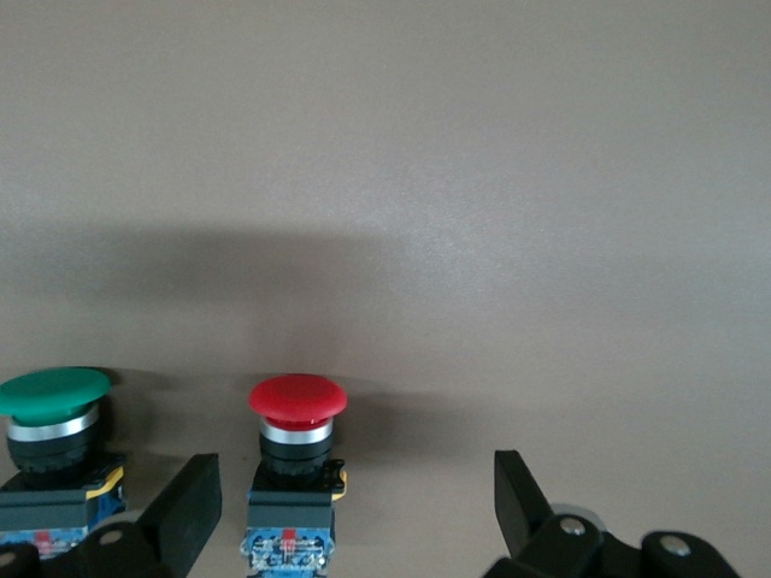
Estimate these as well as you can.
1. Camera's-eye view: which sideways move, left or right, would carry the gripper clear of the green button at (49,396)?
right
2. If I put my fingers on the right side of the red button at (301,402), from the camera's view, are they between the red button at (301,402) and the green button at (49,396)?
no
